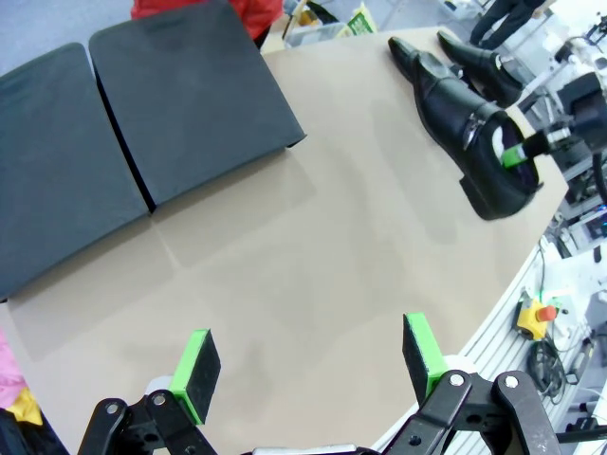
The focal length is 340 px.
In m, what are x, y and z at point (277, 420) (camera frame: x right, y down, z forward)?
(-0.032, 0.224, 0.369)

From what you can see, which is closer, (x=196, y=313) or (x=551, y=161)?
(x=196, y=313)

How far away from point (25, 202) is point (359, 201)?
1.469 ft

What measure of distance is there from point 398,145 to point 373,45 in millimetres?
274

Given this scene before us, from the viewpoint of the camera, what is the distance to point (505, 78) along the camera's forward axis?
685mm

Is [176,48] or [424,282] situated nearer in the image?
[176,48]

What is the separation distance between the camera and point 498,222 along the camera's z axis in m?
0.61

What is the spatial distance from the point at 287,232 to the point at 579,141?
40.0 cm

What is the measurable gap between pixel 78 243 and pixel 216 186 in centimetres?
19.7

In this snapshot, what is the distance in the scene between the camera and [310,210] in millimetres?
479

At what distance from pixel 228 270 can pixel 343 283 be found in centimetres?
15.4

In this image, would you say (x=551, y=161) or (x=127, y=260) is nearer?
(x=127, y=260)

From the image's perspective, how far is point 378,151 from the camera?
1.838 feet

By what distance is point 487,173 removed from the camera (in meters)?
0.38

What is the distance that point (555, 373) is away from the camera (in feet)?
2.21

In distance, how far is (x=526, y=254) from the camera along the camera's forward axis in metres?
0.61

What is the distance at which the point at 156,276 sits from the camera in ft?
1.25

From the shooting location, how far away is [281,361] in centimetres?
39.6

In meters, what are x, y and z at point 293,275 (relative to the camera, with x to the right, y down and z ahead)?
(-0.013, 0.055, 0.439)

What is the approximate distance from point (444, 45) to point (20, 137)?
92.4cm

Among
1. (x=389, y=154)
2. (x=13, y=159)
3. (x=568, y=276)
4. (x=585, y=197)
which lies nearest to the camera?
(x=13, y=159)

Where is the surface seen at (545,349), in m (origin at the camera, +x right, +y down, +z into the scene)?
(0.629, 0.303, 0.702)

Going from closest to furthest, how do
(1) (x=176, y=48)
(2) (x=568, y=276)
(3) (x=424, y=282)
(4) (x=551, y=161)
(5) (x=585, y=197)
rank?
(1) (x=176, y=48), (3) (x=424, y=282), (2) (x=568, y=276), (4) (x=551, y=161), (5) (x=585, y=197)
